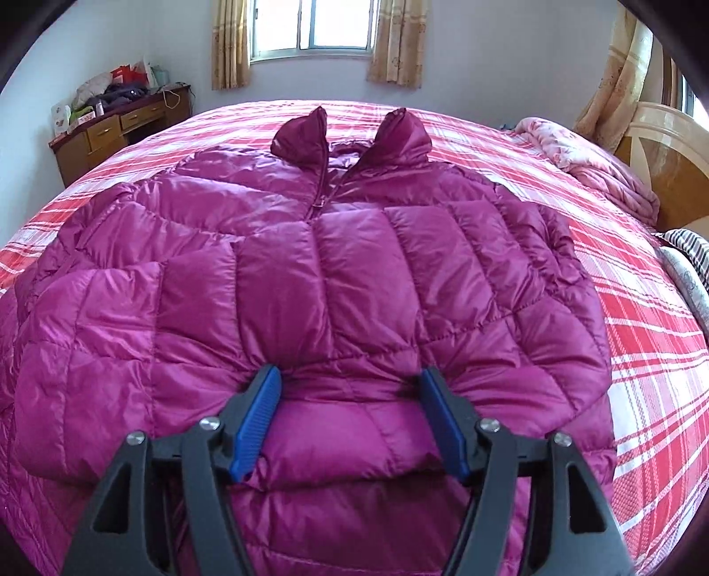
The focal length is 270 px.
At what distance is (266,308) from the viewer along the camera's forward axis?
0.368 ft

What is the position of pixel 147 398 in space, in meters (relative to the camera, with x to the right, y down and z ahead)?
(-0.077, 0.038, 0.079)

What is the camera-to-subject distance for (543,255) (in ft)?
0.455

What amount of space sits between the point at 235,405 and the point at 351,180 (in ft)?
0.629

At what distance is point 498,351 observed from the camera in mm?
104

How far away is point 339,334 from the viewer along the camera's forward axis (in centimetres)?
10.8

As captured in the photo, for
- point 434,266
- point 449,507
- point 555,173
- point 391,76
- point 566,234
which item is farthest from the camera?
point 391,76

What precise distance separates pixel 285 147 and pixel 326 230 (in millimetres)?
170

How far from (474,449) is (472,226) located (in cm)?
13.1

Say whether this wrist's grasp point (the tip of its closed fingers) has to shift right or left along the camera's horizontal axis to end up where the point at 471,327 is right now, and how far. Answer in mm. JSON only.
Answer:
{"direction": "right", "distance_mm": 54}

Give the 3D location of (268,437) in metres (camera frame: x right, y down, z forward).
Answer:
(-0.028, 0.049, 0.086)

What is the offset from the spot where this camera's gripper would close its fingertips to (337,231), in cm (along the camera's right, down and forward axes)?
(-0.6, -7.2, 0.6)

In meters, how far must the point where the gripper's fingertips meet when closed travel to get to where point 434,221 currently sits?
0.099

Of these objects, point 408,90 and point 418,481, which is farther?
point 408,90

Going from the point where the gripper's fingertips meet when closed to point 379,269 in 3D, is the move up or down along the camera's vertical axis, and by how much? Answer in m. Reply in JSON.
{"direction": "up", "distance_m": 0.051}

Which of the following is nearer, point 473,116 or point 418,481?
point 418,481

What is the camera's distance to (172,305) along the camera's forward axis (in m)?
0.108

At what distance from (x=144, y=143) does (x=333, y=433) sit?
2.783 ft

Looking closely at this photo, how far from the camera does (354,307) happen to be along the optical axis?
112 mm

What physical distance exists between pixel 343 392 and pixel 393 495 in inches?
1.75

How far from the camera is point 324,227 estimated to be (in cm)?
13.8

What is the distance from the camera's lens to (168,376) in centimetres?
8.7

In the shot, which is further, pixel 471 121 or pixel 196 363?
pixel 471 121

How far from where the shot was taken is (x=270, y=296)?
0.114m

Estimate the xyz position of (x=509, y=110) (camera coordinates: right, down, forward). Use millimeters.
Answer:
(1081, -1264, 1201)

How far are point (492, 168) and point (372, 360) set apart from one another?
410 mm

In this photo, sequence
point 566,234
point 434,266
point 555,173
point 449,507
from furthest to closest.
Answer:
1. point 555,173
2. point 566,234
3. point 434,266
4. point 449,507
